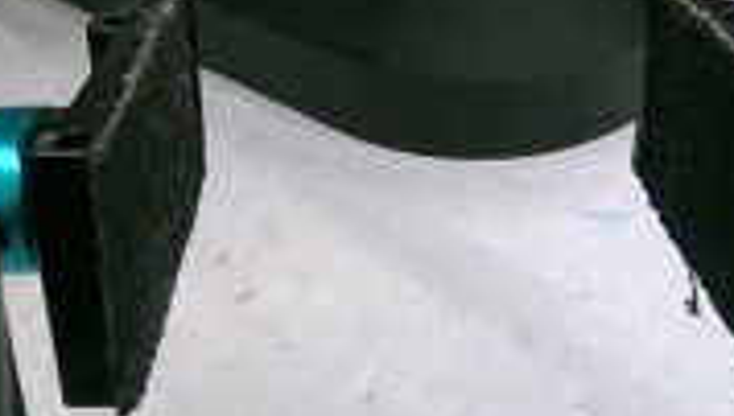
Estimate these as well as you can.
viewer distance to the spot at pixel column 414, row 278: 23.4 cm
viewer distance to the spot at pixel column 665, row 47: 11.0 cm
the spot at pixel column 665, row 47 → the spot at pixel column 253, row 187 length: 16.6 cm
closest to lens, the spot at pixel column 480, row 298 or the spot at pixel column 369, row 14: The spot at pixel column 480, row 298
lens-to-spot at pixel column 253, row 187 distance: 26.0 cm
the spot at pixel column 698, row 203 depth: 10.1 cm
